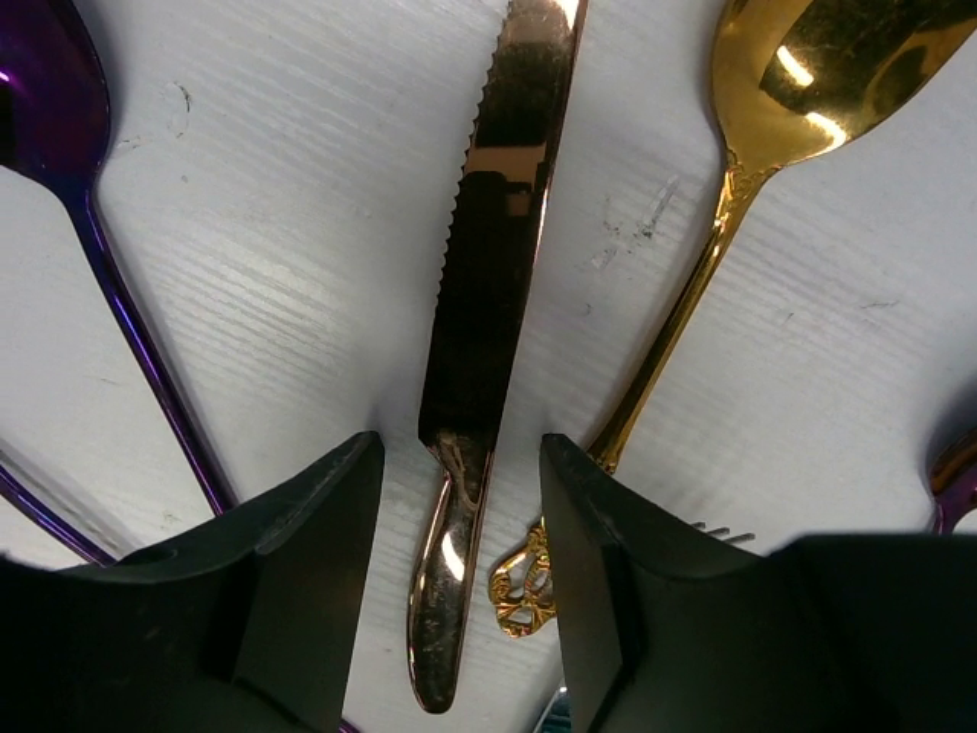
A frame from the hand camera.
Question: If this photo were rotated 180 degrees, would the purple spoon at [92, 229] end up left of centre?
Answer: no

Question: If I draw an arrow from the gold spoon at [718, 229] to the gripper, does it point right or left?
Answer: left

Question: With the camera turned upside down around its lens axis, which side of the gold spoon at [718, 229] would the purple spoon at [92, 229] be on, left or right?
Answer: right

